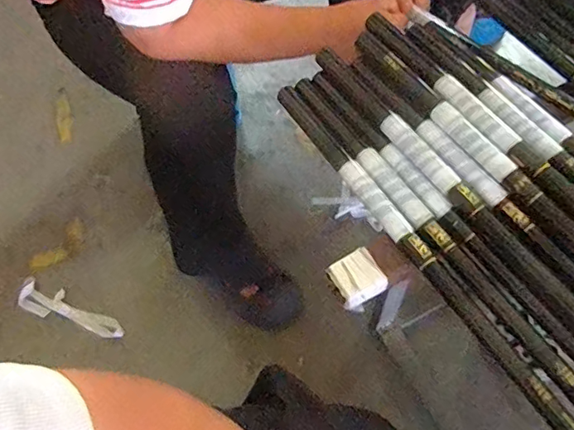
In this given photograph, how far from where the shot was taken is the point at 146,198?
1.042 metres

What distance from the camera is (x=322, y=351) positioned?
861mm

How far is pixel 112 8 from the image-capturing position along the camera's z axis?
56.1cm

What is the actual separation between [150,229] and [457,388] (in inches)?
25.16

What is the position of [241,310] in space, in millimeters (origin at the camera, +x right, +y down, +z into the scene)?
(-81, 169, 877)

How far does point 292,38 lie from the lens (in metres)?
0.620

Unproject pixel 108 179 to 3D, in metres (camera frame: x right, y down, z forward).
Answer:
(-0.390, -0.077, 1.085)

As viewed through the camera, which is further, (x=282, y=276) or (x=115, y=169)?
(x=115, y=169)

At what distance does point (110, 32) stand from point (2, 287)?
545 millimetres

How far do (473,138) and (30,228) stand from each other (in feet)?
3.051

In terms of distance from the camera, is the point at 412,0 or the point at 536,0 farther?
the point at 412,0

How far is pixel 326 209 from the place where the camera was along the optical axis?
102.6 centimetres

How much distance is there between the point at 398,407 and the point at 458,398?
0.097 m

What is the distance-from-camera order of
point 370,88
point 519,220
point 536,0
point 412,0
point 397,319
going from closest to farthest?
point 519,220 < point 370,88 < point 536,0 < point 412,0 < point 397,319

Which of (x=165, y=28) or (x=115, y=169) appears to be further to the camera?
(x=115, y=169)

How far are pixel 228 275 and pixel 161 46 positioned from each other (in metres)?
0.424

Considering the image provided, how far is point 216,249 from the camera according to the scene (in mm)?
865

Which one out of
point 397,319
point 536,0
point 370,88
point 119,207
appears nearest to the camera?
point 370,88

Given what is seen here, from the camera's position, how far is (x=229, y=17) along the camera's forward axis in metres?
0.575

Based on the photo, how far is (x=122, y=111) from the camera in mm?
1185

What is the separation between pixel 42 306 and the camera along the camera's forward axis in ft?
3.055

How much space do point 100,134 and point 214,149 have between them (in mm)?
466

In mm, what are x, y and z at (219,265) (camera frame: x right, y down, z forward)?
(-119, 88, 869)
